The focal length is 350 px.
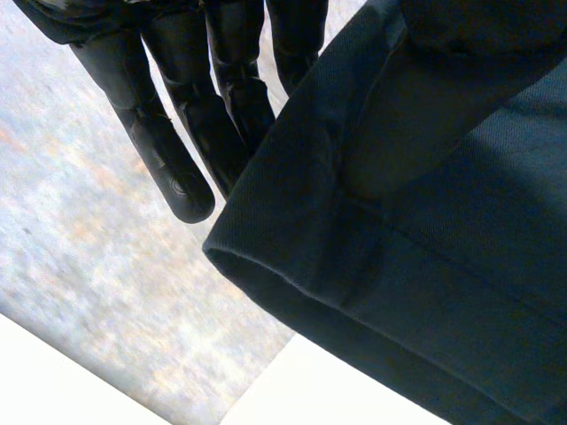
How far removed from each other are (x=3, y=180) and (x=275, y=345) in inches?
20.70

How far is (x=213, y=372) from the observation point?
63.2 centimetres

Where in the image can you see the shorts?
[425, 266]

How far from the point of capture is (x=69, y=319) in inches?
22.47

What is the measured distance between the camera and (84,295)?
0.571 metres

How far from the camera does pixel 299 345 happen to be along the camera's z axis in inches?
24.35

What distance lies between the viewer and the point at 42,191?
540 mm

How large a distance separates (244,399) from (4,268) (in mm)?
455

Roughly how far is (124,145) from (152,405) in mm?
456

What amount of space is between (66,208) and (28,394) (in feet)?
0.923

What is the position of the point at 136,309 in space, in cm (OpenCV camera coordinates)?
(-25.2, 16.1, 59.1)

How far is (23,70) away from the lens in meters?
0.516

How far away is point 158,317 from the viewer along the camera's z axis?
0.601m

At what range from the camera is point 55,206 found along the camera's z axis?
1.793 ft

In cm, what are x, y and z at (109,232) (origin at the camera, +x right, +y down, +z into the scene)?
(-28.7, 2.8, 56.8)

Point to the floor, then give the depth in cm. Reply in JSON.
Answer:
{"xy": [89, 222], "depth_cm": 56.0}
